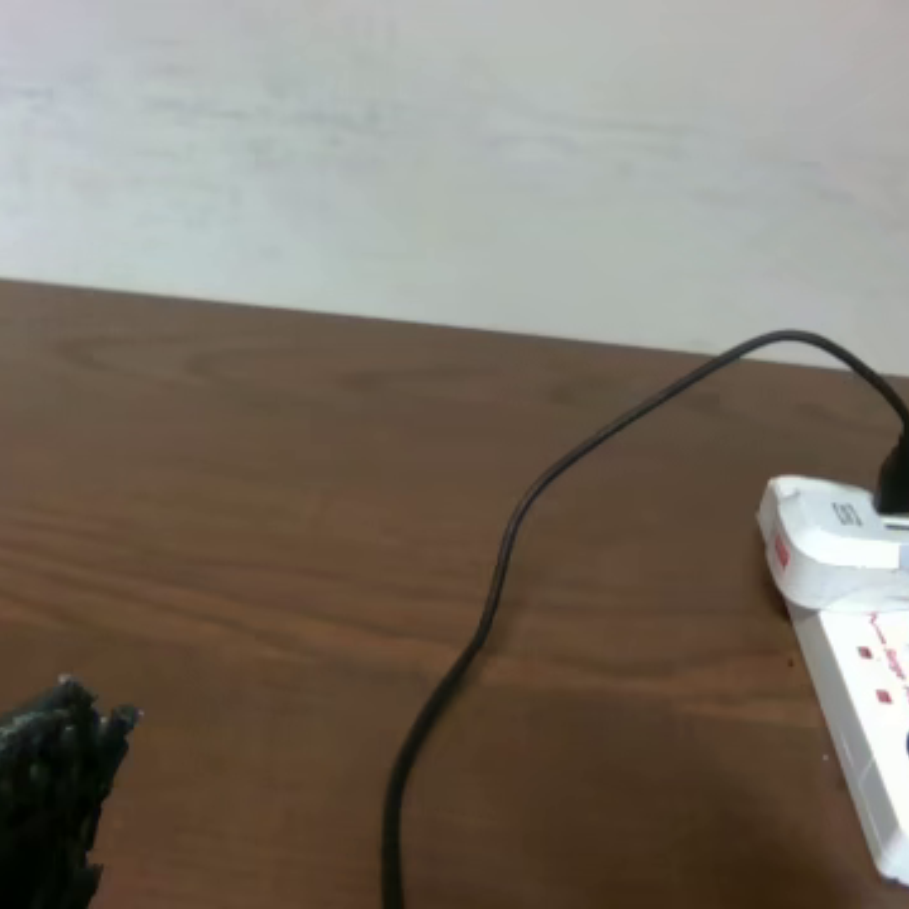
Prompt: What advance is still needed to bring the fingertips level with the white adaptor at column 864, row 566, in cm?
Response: Around 20 centimeters.

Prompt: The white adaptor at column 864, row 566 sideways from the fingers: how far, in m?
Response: 0.15 meters right.

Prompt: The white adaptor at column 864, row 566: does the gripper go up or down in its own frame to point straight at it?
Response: Down.

